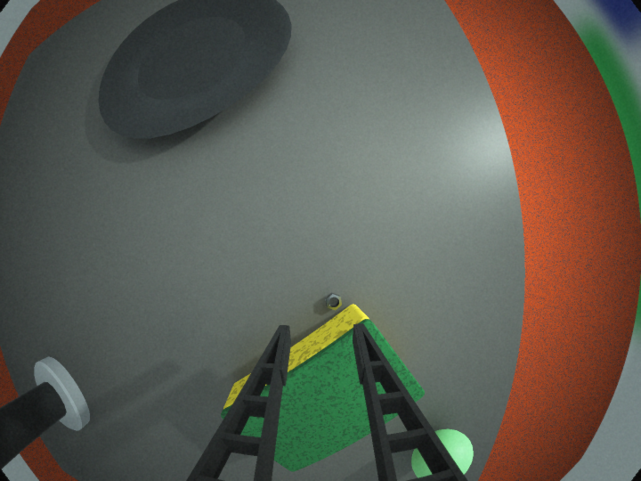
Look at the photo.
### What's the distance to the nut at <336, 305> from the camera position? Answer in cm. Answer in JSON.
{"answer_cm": 15.5}

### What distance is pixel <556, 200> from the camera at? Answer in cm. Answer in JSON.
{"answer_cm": 88.6}

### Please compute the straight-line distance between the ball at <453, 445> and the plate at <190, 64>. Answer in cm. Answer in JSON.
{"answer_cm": 37.8}

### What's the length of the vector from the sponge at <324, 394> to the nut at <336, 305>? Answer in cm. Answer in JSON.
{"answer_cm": 5.7}

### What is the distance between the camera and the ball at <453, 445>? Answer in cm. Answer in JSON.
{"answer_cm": 12.7}

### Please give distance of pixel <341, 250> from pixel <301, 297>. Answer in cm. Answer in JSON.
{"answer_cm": 4.0}

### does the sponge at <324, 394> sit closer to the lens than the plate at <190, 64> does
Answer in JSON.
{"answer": true}

